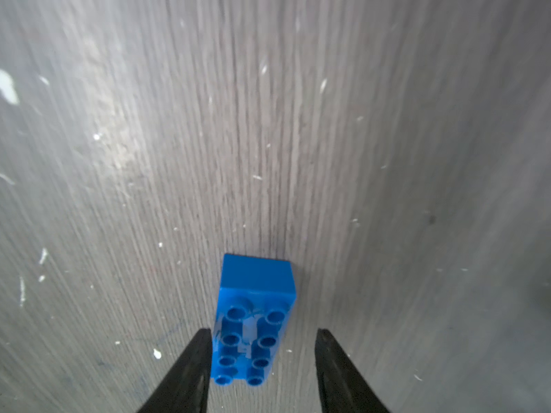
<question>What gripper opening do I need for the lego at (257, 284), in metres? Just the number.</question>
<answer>0.030</answer>
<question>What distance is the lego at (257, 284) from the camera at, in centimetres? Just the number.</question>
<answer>9.3</answer>
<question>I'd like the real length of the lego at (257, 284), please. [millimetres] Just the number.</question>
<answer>61</answer>
